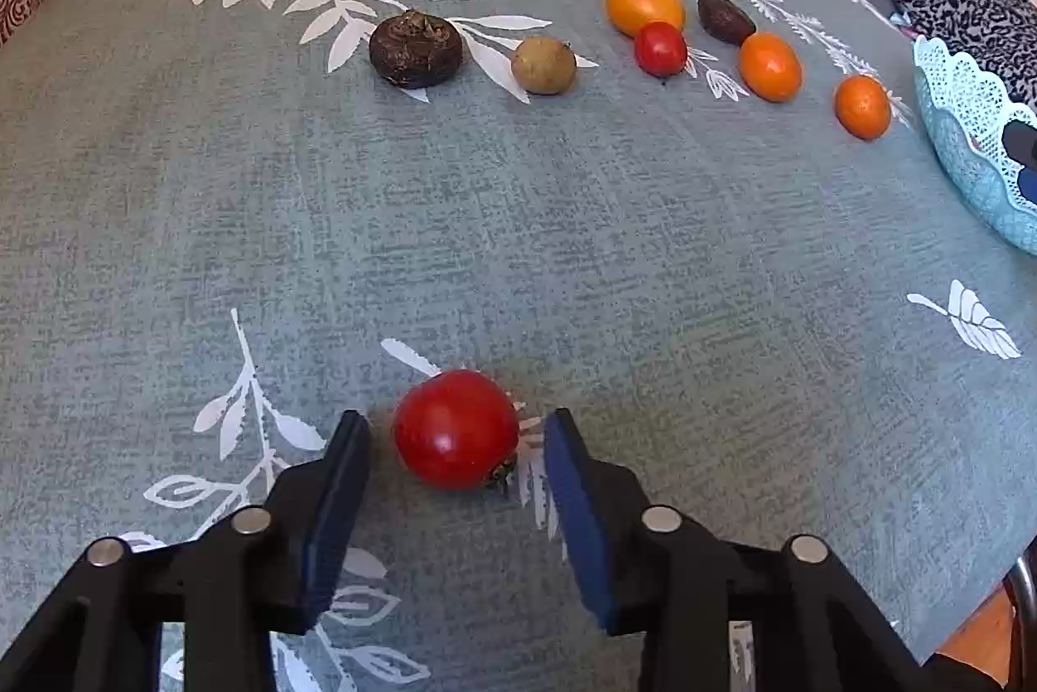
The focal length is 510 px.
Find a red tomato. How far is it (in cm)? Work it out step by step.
Location: (454, 428)
Edge pixels: (412, 470), (499, 387)
Span in the image = sqrt((499 - 412)**2 + (470 - 387)**2) = 120 px
Real span ~ 2.8 cm
Depth = focal length * real span / span in the image = 510 * 2.8 / 120 = 11.9 cm
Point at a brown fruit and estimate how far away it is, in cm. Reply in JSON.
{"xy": [542, 61], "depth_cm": 19.4}
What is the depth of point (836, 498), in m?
0.118
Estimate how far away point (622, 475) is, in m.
0.090
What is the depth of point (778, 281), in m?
0.163
